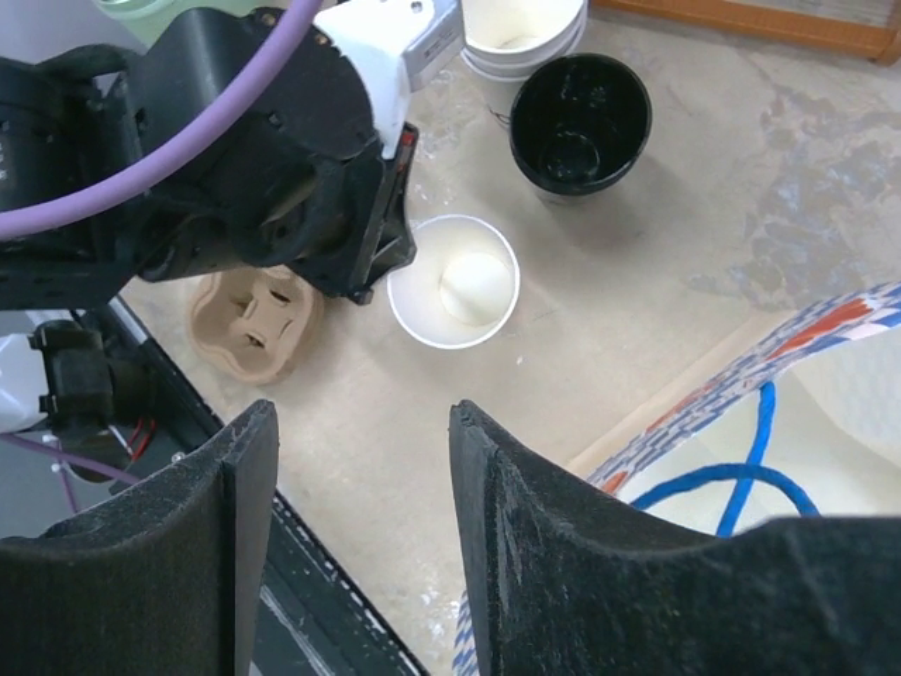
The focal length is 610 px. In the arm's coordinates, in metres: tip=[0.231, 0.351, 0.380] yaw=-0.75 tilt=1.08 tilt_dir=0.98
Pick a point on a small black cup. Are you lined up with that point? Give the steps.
Small black cup: pixel (580, 121)
Spot straight below the gripper: (499, 433)
Offset right in the picture ≈ 0.075 m
Offset up in the picture ≈ 0.234 m
Picture right, in the arm's axes = (cos(yaw), sin(yaw)) = (cos(-0.75), sin(-0.75)) = (0.732, -0.682)
Picture up, in the arm's axes = (-sin(yaw), cos(yaw)) = (0.682, 0.732)
Move = offset right × picture right + offset up × picture up = 0.075 × (0.732, -0.682) + 0.234 × (0.682, 0.732) = (0.214, 0.120) m
New position = tip + move = (0.231, 0.351) + (0.214, 0.120) = (0.445, 0.471) m
Distance to move = √(0.214² + 0.120²) = 0.245 m
Lined up (within 0.02 m)? 0.245 ≥ 0.02, so no
